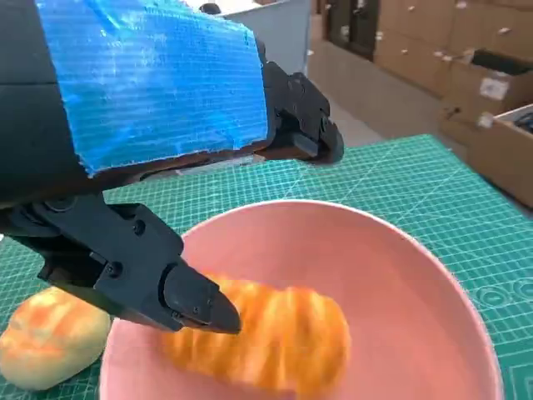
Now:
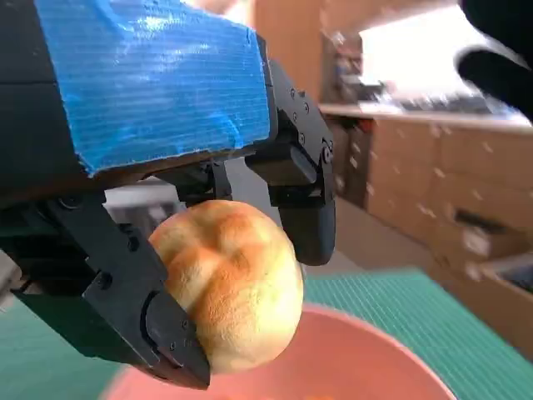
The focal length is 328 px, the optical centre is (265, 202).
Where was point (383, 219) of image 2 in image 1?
[393, 71]
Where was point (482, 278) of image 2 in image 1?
[493, 124]
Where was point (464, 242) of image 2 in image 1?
[479, 89]
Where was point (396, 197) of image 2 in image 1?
[409, 42]
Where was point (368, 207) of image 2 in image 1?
[377, 59]
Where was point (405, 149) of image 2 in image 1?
out of view
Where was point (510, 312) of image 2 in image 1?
[517, 157]
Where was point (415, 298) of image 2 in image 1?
[420, 165]
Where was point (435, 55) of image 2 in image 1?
out of view
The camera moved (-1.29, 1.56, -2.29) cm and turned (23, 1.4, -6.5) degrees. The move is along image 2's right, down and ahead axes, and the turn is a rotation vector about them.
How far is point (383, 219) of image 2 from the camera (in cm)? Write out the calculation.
Match in image 1: (393, 71)
Lens distortion: small
Corrected for the turn = (393, 71) rotated by (-23, -1.4, 6.5) degrees = (382, 223)
Parallax in y = 223 − 219 = 4 px, too small to triangulate
Depth by eye ≈ 246.7 cm
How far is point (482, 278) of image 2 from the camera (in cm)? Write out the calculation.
Match in image 1: (493, 124)
Lens distortion: small
Corrected for the turn = (493, 124) rotated by (-23, -1.4, 6.5) degrees = (481, 283)
Parallax in y = 283 − 278 = 5 px, too small to triangulate
Depth by eye ≈ 129.8 cm
